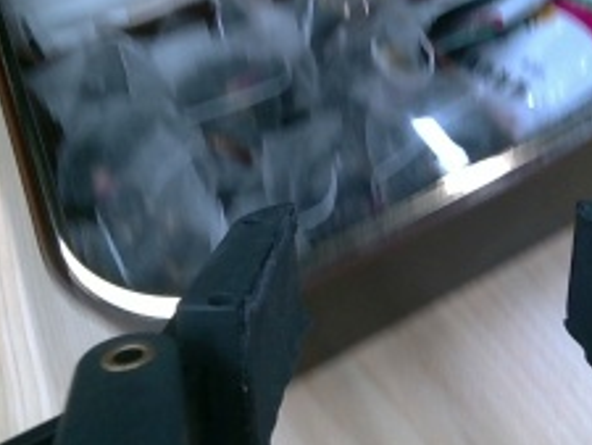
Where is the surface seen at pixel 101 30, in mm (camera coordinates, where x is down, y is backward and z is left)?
(-67, -209, 66)

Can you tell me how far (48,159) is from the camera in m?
0.18

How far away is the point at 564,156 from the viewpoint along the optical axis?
14.7 cm

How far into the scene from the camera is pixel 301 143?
17.7 centimetres

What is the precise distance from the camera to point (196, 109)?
0.618 feet

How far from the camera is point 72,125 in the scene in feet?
0.61

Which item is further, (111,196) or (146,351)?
(111,196)

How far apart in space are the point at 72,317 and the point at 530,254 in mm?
163

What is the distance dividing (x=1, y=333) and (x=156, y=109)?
99mm

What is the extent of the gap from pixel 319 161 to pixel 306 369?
0.07 meters

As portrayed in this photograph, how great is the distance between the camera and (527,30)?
0.20m

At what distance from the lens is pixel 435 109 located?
0.17 metres

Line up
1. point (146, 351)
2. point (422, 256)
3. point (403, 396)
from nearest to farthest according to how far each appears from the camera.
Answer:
1. point (146, 351)
2. point (422, 256)
3. point (403, 396)

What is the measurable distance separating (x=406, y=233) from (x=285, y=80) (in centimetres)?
7.5

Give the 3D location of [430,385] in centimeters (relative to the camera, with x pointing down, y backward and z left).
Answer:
(5.2, -18.1, -4.3)

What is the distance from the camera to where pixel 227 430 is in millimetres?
74

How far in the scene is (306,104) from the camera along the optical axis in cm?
18.3

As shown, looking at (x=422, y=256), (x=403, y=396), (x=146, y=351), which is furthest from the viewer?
(x=403, y=396)

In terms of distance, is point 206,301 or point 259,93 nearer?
point 206,301

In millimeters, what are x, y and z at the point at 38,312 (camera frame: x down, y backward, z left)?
(31, -219, 89)

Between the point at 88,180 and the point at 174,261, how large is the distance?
4.2cm

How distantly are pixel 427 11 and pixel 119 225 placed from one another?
121 millimetres

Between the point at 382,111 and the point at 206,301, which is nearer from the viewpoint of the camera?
the point at 206,301
